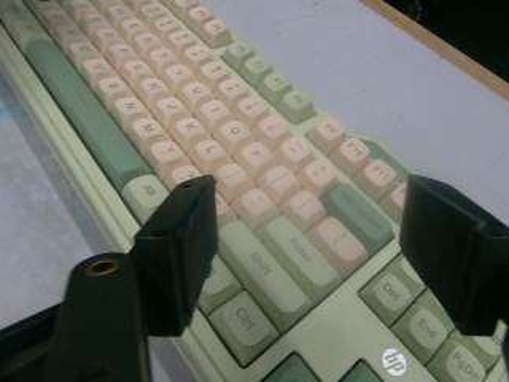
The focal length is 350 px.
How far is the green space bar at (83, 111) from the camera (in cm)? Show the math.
Actual span ≈ 1.7 cm
Opposite edges: (70, 121), (99, 101)
Span in pixels = √((99 − 70)² + (121 − 101)²) = 35 px
Depth = focal length × actual span ÷ span in pixels = 350 × 1.7 ÷ 35 = 17.0 cm
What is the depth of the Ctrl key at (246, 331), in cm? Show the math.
Actual span ≈ 2.1 cm
Opposite edges: (226, 303), (260, 350)
Span in pixels = √((260 − 226)² + (350 − 303)²) = 58 px
Depth = focal length × actual span ÷ span in pixels = 350 × 2.1 ÷ 58 = 12.7 cm
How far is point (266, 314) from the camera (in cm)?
13.7
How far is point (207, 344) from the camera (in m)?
0.127
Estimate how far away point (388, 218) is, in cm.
17.6
